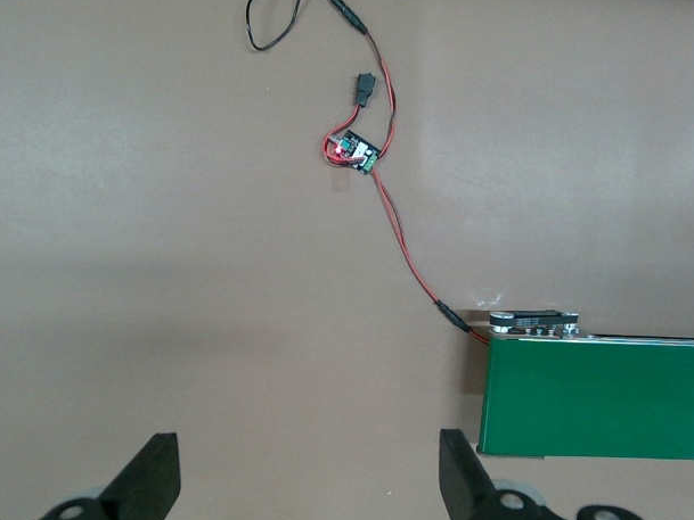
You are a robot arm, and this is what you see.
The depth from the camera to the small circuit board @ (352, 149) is fifty-four centimetres.
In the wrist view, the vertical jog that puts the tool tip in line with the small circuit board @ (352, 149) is eighteen centimetres up.
